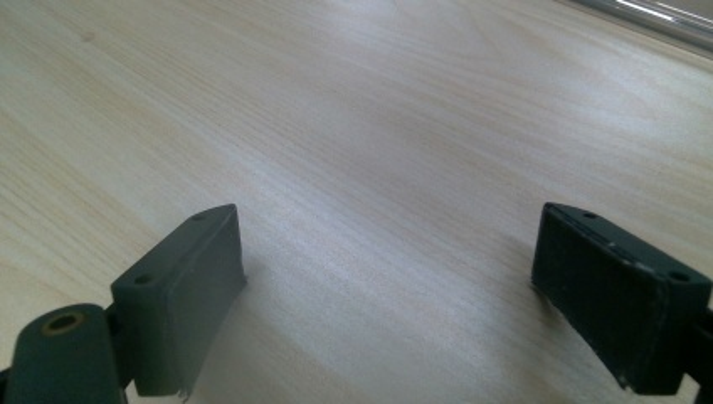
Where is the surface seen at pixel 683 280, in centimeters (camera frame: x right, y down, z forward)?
(5.1, 1.2, 5.7)

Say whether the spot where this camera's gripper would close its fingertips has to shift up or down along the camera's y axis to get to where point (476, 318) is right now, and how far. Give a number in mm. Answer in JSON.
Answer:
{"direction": "down", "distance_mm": 23}

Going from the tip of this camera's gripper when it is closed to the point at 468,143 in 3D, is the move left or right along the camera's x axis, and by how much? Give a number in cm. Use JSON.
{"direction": "right", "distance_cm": 2.9}

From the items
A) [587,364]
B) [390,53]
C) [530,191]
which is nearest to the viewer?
[587,364]

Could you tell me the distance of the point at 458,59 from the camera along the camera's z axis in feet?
0.466

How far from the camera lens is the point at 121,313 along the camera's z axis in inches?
2.35

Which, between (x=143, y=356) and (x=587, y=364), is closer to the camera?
(x=143, y=356)

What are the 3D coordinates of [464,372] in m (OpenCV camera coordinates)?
(0.028, 0.042, 0.091)

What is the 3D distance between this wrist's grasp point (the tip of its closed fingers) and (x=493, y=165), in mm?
42

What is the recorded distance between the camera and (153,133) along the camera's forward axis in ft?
0.414

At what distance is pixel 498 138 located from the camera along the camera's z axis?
12.4 cm

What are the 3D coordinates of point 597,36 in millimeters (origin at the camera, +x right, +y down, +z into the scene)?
(99, -68, 147)

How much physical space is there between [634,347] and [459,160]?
0.235 feet

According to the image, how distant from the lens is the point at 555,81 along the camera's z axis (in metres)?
0.136

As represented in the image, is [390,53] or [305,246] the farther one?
[390,53]

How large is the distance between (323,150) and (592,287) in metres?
0.084

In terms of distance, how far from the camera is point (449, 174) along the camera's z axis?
0.118 m

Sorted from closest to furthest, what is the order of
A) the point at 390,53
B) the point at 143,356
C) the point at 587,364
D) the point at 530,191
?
the point at 143,356, the point at 587,364, the point at 530,191, the point at 390,53

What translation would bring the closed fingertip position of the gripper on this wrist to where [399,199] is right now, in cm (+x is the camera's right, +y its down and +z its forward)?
(0.5, -0.9, 0.1)

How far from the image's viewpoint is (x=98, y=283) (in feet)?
0.333

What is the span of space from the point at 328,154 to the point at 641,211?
9.9cm

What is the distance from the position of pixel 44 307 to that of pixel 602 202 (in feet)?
0.540

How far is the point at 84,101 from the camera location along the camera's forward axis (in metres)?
0.133

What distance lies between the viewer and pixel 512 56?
14.3cm

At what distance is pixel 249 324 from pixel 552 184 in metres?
0.100

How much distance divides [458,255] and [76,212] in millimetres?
117

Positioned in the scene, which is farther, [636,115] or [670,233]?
[636,115]
